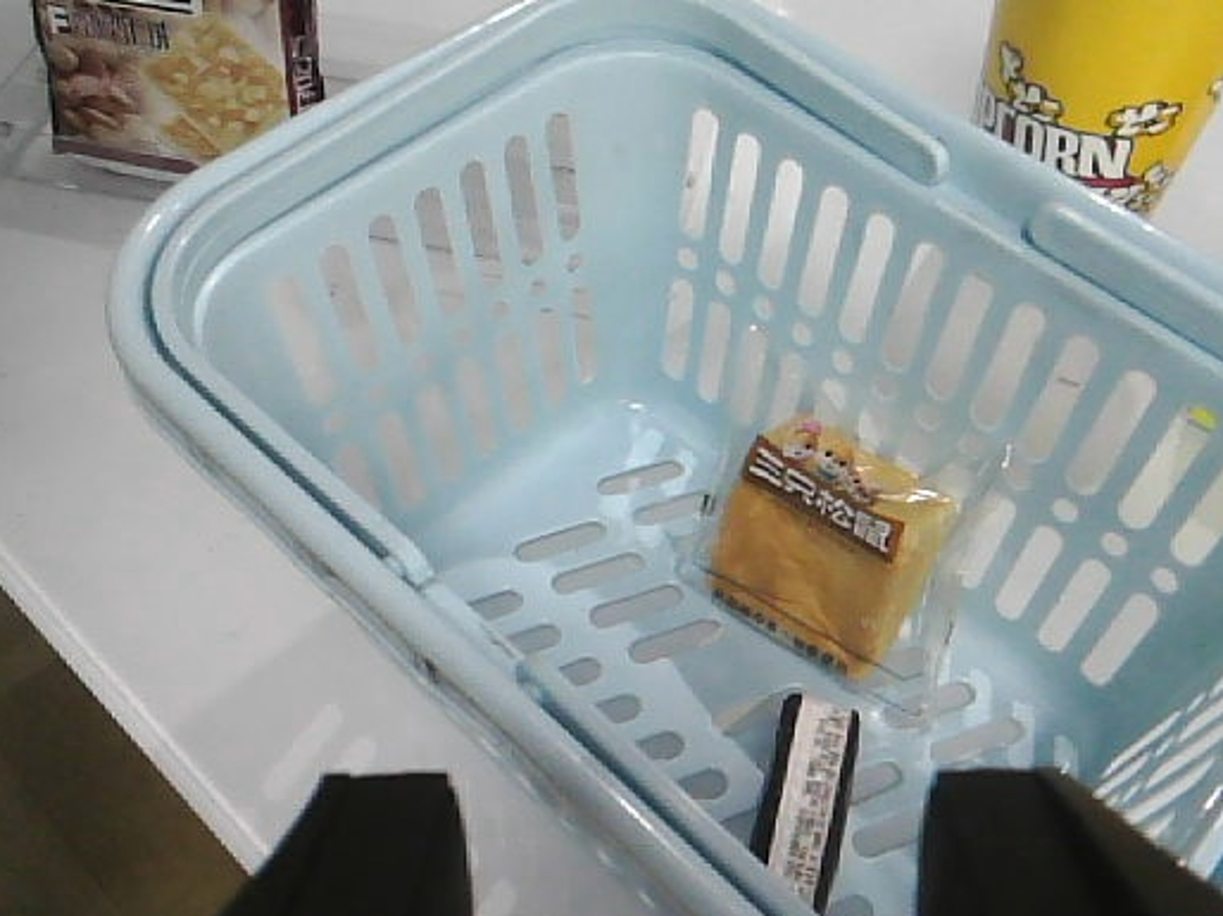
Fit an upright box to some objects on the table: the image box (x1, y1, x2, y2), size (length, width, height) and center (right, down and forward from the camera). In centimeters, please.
1. brown snack package: [709, 416, 959, 678]; [7.7, 4.4, 10.2]; [7.4, 4.1, 42.0] cm

